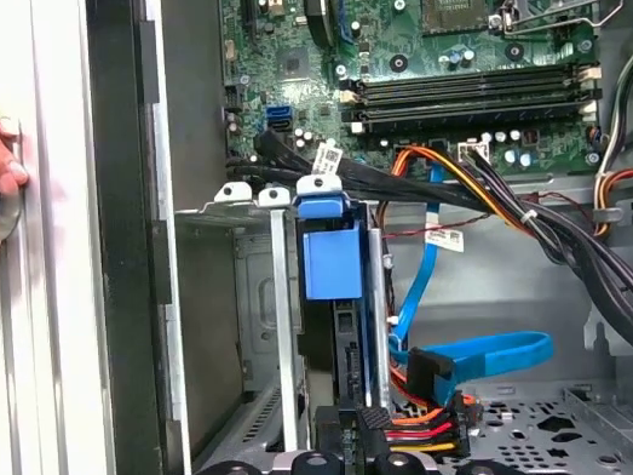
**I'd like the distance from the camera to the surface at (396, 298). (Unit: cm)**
34 cm

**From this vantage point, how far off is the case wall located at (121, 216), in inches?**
7 in

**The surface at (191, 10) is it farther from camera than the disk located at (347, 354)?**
Yes

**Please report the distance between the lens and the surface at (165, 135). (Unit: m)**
0.18 m

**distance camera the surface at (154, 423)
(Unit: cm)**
18 cm

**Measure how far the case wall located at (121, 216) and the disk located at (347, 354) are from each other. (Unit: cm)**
10 cm

